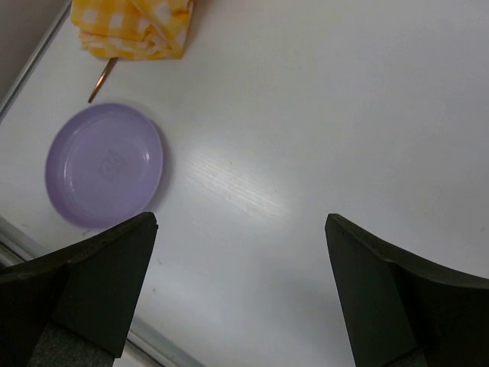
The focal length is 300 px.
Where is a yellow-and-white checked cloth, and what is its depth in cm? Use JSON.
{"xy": [134, 30], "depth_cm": 49.3}
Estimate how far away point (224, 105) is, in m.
0.458
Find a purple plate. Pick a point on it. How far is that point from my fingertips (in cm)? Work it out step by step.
Where the fingertips would meet: pixel (239, 219), depth: about 14.9 cm
Purple plate: pixel (104, 164), depth: about 48.0 cm
Forward = object depth - fingertip depth = 48.0 - 14.9 = 33.1 cm
Right of the fingertips: about -23.1 cm
Down from the fingertips: about -4.7 cm
Straight-line distance = sqrt(forward^2 + right^2 + down^2) = sqrt(33.1^2 + (-23.1)^2 + (-4.7)^2) = 40.6 cm
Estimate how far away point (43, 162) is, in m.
0.502
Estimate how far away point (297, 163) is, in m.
0.424
